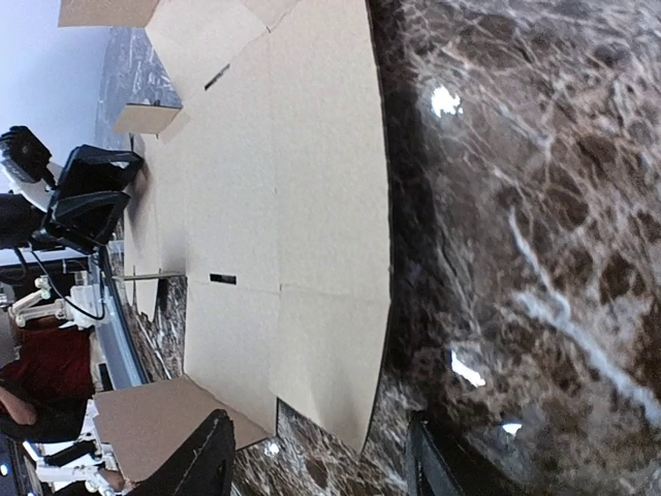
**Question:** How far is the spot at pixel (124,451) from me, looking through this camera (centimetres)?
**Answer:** Roughly 12.7cm from the viewpoint.

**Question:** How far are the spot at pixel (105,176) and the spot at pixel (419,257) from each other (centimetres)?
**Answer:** That's roughly 33.7cm.

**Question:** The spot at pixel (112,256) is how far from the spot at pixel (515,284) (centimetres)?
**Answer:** Looks like 56.4cm.

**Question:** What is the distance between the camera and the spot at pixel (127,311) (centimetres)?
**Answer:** Roughly 42.9cm.

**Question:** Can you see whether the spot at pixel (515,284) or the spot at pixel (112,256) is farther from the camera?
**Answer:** The farther one is the spot at pixel (112,256).

